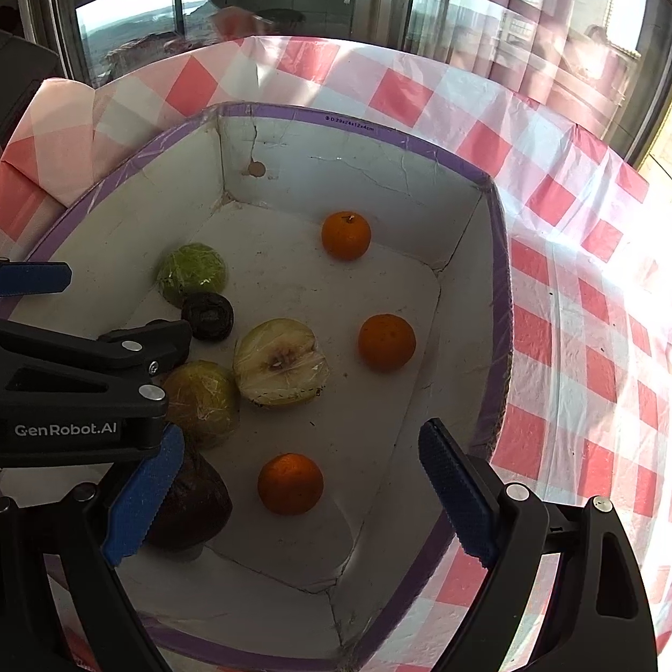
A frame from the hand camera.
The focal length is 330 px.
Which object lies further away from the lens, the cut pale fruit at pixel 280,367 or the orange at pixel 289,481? The cut pale fruit is the more distant one.
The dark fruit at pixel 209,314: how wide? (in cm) Just about 3.9 cm.
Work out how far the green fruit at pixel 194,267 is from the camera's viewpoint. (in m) Looks like 0.249 m.
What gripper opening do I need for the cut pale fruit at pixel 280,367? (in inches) Just about 2.3 in.
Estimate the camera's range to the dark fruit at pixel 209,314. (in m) Its depth is about 0.238 m.
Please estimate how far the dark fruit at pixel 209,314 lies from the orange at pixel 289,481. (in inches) Approximately 5.2 in.
